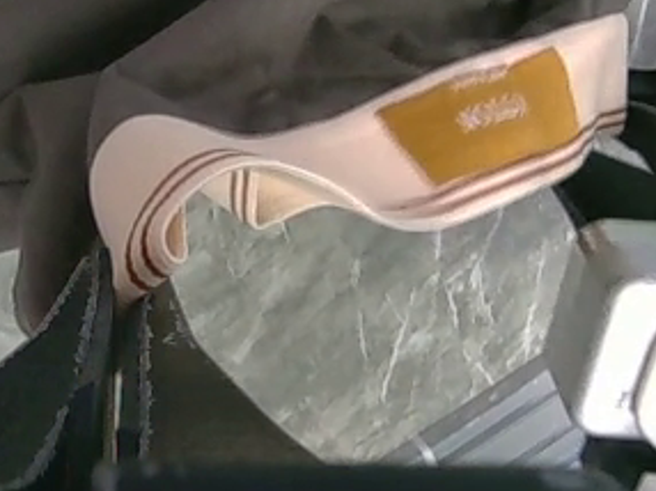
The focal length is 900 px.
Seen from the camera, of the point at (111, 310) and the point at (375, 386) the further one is the point at (375, 386).
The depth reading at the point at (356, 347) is 36.3 cm.
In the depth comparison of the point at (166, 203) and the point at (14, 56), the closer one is the point at (166, 203).
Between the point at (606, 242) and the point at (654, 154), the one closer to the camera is the point at (606, 242).
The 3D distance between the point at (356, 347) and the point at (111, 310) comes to 25.1 cm.
